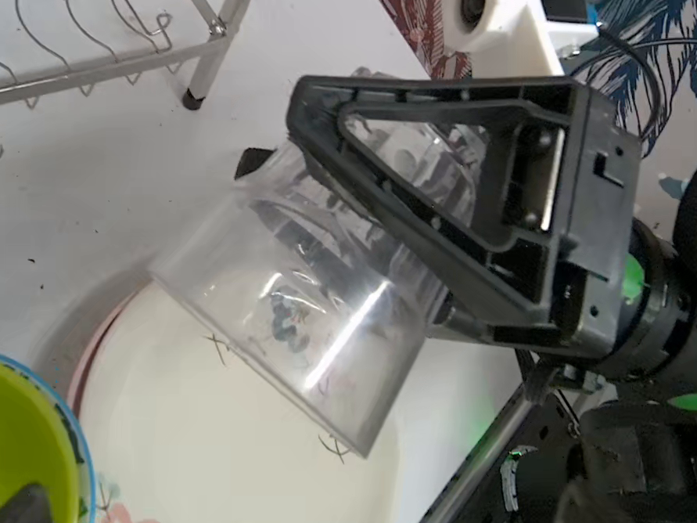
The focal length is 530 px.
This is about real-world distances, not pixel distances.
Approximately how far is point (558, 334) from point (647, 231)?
7.8cm

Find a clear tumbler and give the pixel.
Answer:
(287,330)

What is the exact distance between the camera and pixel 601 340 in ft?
0.499

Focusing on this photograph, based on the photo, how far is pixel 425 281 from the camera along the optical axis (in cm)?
16.5

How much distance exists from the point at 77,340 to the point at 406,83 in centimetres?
26.1

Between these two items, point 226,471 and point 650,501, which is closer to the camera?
point 226,471

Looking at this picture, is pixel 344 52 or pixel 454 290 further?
pixel 344 52

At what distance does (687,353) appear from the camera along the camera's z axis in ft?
0.652

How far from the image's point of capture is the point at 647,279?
0.191m

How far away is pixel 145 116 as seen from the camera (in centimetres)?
39.2

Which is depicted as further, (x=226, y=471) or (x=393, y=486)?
(x=393, y=486)

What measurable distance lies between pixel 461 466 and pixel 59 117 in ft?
1.309

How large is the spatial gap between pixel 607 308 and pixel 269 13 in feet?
1.556

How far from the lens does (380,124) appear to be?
0.155 meters

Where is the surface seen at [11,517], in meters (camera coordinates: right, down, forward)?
(-0.054, 0.038, 0.084)

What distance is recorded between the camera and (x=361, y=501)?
1.141 feet

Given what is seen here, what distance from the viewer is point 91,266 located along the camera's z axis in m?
0.331

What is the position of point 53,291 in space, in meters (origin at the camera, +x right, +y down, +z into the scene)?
(-0.181, 0.017, 0.312)
